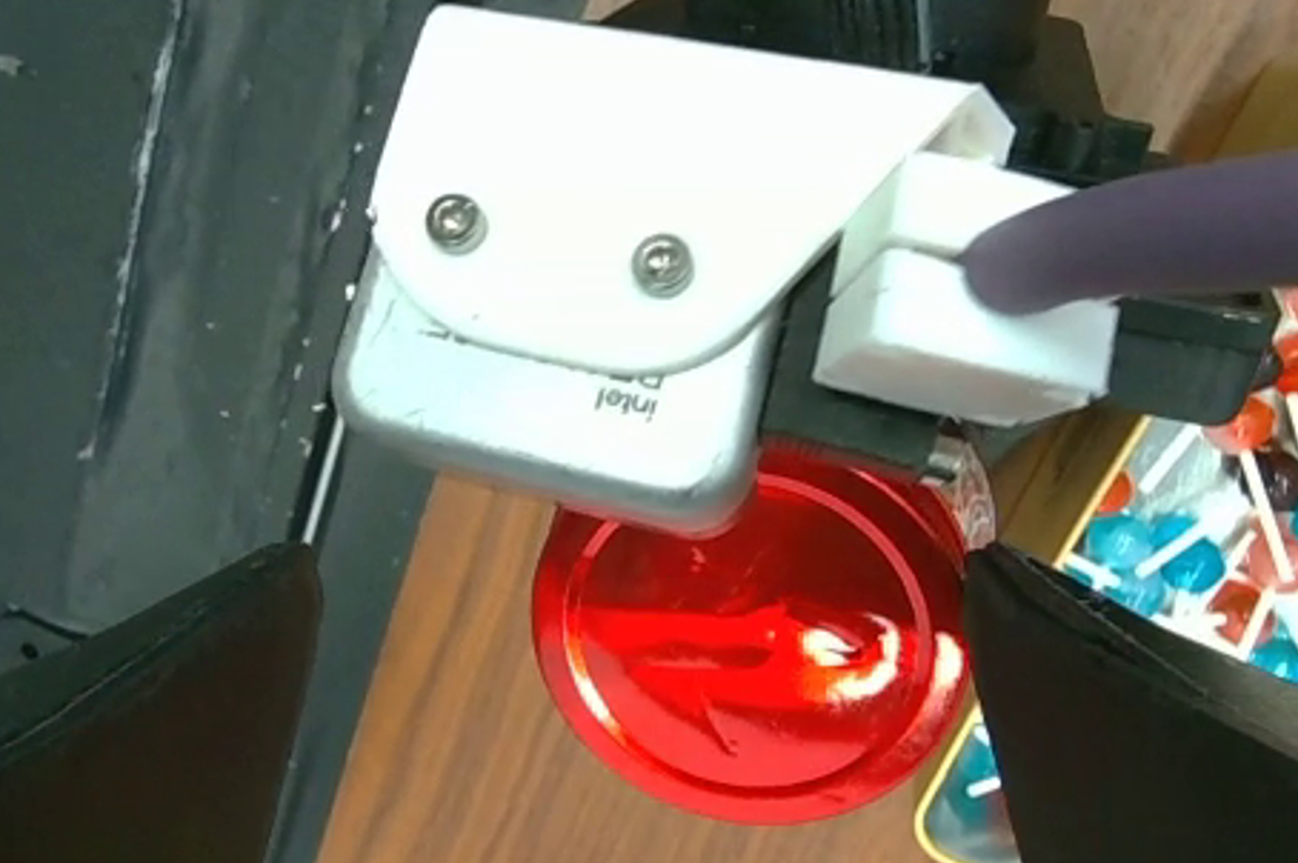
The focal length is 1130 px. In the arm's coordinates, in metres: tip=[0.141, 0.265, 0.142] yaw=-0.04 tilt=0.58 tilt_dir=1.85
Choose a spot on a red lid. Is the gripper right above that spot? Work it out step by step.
Red lid: pixel (764, 672)
Going straight down, the gripper lands at: (749, 328)
Error right in the picture ~ 0.018 m
Error up in the picture ~ -0.016 m
Picture right, in the arm's axes = (cos(yaw), sin(yaw)) = (cos(-0.04), sin(-0.04)) = (0.999, -0.040)
Picture up, in the arm's axes = (-sin(yaw), cos(yaw)) = (0.040, 0.999)
Move = error right * picture right + error up * picture up = 0.018 * (0.999, -0.040) + (-0.016) * (0.040, 0.999) = (0.017, -0.017) m
Goal = tip + move = (0.141, 0.265) + (0.017, -0.017) = (0.158, 0.248) m
Distance to move = sqrt(0.017**2 + (-0.017)**2) = 0.024 m
Lined up (within 0.02 m)? 0.024 >= 0.02, so no
